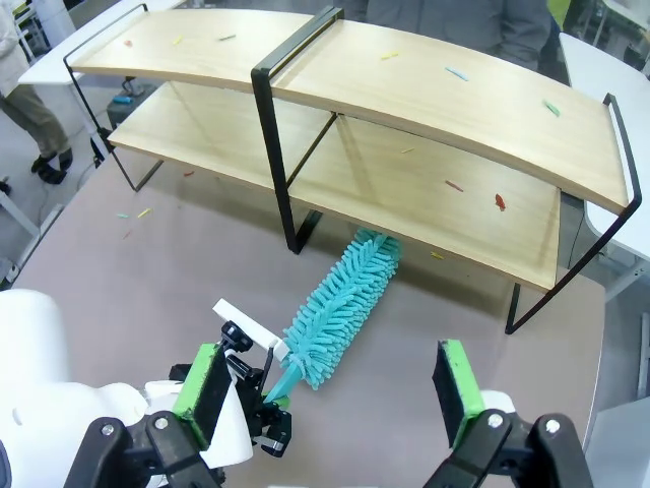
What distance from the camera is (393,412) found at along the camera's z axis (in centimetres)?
50.6

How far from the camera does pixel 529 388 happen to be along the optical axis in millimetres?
503

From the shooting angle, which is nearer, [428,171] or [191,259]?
[428,171]

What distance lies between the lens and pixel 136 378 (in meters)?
0.54

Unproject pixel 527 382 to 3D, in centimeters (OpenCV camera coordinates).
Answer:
(32.8, 21.4, 50.9)

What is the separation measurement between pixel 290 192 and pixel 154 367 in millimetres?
367

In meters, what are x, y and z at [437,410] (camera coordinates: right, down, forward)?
(0.168, 0.240, 0.502)

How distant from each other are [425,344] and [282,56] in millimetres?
457

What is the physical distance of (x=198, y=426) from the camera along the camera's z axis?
3.95 inches

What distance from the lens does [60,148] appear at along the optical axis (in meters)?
2.00

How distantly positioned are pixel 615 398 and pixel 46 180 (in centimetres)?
348.3

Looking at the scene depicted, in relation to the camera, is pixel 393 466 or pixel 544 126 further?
pixel 393 466

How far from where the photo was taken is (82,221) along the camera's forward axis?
71.4 centimetres

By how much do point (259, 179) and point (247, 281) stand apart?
7.37 inches

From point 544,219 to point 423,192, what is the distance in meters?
0.19

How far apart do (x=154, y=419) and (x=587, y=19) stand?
244.1cm

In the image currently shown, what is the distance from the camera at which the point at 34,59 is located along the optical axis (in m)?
2.21

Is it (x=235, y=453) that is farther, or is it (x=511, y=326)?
(x=511, y=326)

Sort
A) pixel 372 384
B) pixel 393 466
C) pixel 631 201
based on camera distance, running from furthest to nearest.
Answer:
pixel 372 384, pixel 393 466, pixel 631 201

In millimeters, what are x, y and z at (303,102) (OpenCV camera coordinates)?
(-23, -154, 359)

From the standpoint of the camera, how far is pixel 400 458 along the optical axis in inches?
18.52

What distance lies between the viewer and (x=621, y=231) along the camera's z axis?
64.2cm

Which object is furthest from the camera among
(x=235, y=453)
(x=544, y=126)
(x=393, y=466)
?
(x=393, y=466)
